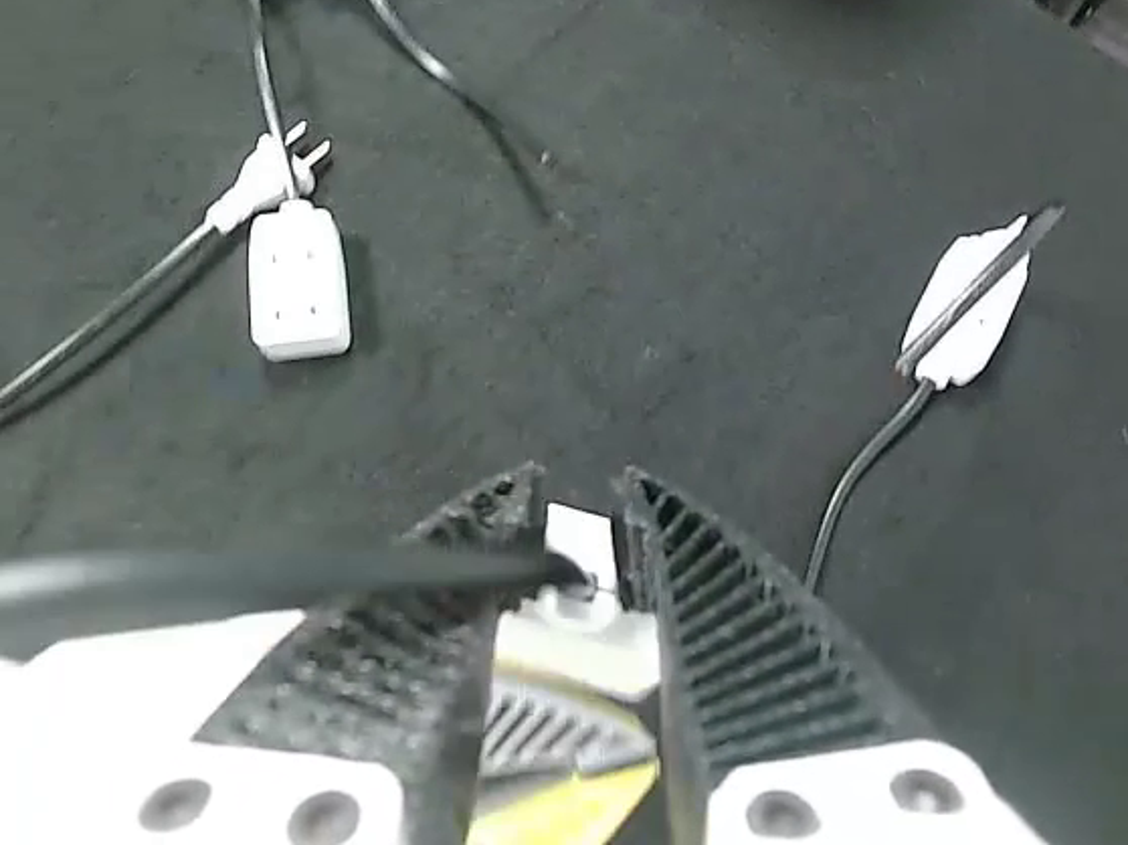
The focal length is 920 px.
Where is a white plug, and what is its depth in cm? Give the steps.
Pixel: (298, 300)
Edges: (249, 284), (343, 276)
Apparent size = √((343 - 249)² + (284 - 276)²) = 94 px
True size ≈ 3.2 cm
Distance from the camera = focal length · true size / apparent size = 920 · 3.2 / 94 = 31.3 cm
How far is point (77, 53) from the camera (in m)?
0.378
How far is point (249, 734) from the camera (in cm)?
7.8
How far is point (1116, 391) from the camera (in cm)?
34.5
